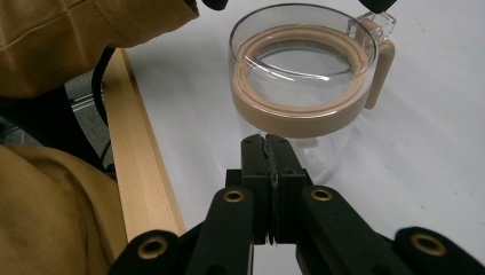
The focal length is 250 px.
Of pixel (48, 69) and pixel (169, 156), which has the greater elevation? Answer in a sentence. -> It's pixel (48, 69).
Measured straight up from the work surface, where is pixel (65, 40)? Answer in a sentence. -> Its height is 77mm.
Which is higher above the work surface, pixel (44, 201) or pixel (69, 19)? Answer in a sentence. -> It's pixel (69, 19).
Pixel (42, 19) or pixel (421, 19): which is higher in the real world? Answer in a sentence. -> Pixel (42, 19) is higher.
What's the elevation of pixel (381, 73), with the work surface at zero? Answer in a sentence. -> It's 61mm up.
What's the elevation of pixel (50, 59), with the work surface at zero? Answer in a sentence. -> It's 64mm up.
